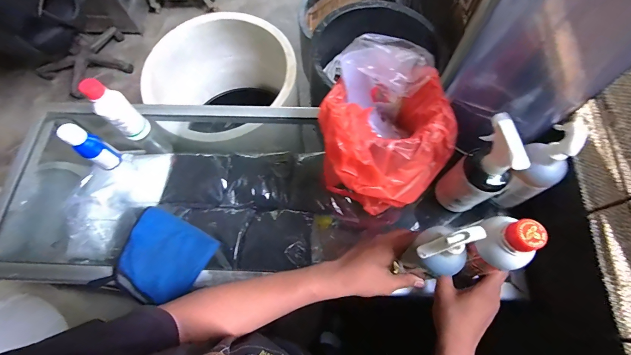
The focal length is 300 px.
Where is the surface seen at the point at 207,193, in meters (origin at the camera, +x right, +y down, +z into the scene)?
(-0.283, 0.043, 0.779)

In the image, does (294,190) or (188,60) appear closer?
(294,190)

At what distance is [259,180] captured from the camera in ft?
2.544

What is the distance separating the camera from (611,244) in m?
0.381

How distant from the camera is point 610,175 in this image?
0.385 m

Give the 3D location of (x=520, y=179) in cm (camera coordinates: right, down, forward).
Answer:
(30.0, 0.2, 43.6)

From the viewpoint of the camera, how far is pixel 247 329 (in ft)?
1.339

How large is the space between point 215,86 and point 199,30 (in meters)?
0.247

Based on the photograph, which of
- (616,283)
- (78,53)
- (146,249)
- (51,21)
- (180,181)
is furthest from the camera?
(78,53)

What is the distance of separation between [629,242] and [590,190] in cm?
8.6

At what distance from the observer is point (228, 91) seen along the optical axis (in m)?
1.288

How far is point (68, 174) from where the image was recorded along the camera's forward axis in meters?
1.002

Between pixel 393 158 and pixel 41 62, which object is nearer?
pixel 393 158

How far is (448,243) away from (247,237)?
20.24 inches

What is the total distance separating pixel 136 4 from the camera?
200.4 cm

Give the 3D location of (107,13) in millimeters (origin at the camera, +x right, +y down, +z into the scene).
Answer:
(-1255, -988, 1799)

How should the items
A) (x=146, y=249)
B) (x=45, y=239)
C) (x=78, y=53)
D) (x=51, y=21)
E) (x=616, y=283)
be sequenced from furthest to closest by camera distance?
(x=78, y=53) > (x=51, y=21) > (x=45, y=239) > (x=146, y=249) > (x=616, y=283)

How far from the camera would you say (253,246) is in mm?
715

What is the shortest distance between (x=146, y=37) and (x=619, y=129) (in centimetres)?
251.3

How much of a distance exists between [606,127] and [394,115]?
303 mm

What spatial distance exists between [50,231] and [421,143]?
1.238m

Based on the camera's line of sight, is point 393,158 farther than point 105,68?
No

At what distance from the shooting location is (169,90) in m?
1.063
